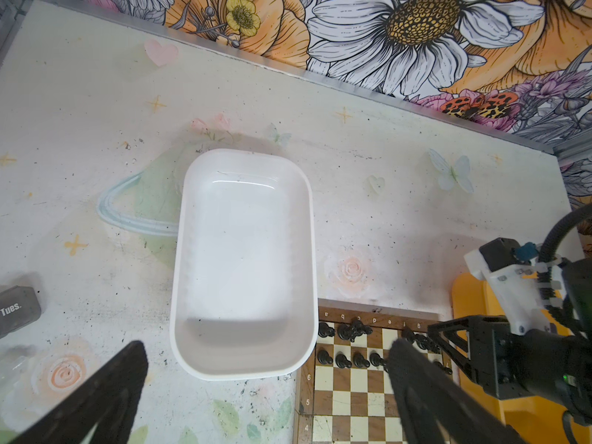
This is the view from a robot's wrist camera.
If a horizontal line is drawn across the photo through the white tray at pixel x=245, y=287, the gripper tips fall below it.
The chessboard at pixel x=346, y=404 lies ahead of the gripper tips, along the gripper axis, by 12 centimeters.
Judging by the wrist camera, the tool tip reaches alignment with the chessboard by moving down.
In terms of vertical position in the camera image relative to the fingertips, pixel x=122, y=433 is further down.
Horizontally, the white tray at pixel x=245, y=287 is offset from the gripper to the left.
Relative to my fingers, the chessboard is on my right.
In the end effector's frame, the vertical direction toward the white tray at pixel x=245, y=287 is down.
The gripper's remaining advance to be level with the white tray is 20 centimeters.
